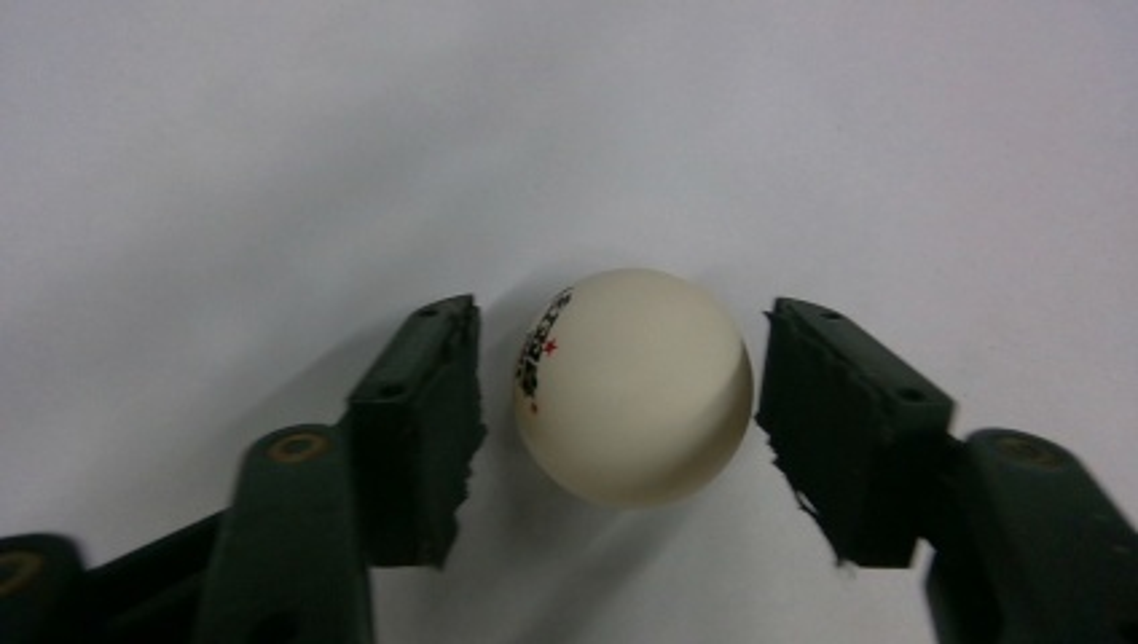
(1) In this picture, how far from the camera is the white ping-pong ball @ (x=632, y=390)? Report lengths in inches. Roughly is fine.
Solution: 3 inches
(2) For the white ping-pong ball @ (x=632, y=390), is its width over 2.9 inches? Write 1 for yes and 0 for no.
Solution: 0
